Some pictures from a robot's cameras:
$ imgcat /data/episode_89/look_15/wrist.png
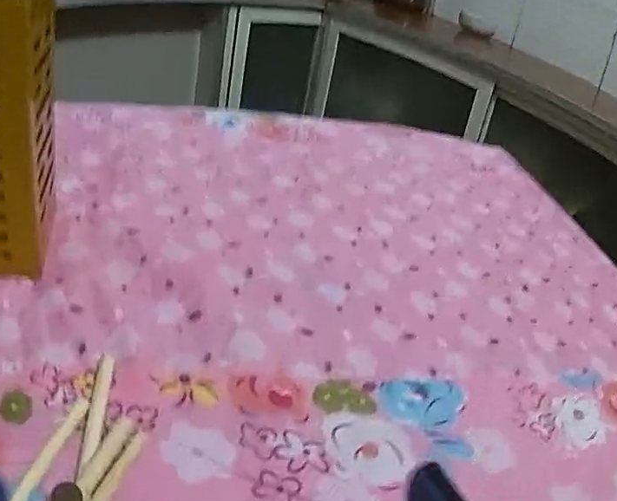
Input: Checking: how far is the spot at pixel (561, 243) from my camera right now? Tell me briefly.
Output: 39.1 cm from the camera.
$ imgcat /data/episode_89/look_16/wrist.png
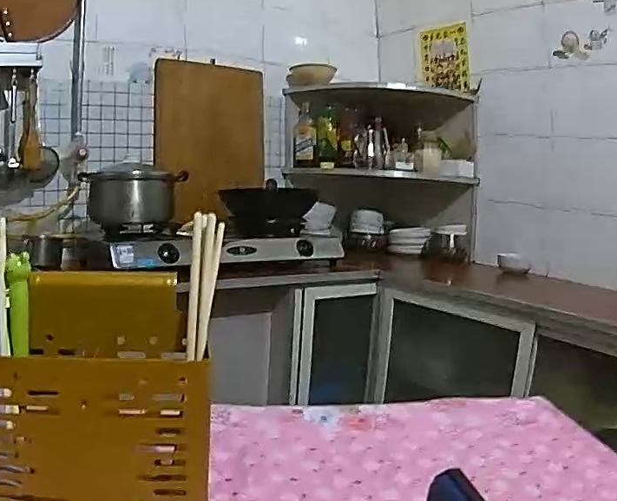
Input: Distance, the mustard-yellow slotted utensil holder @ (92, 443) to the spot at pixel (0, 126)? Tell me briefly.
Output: About 142.9 cm apart.
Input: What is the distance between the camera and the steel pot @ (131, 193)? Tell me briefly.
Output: Around 134.4 cm.
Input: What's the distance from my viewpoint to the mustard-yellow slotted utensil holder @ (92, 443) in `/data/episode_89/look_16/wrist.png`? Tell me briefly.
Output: 27.7 cm from the camera.
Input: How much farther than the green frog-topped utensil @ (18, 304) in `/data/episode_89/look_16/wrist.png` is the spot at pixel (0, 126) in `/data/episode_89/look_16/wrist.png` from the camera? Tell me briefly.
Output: Roughly 105.1 cm farther from the camera.
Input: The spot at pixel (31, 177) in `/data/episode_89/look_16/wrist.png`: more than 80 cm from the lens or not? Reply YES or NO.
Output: YES
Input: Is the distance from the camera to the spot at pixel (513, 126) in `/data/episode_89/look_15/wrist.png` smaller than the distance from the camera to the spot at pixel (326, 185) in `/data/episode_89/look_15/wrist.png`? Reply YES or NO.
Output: NO
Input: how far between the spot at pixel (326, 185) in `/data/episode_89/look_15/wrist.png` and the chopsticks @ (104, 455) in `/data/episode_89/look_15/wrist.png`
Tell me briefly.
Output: About 24.6 cm.
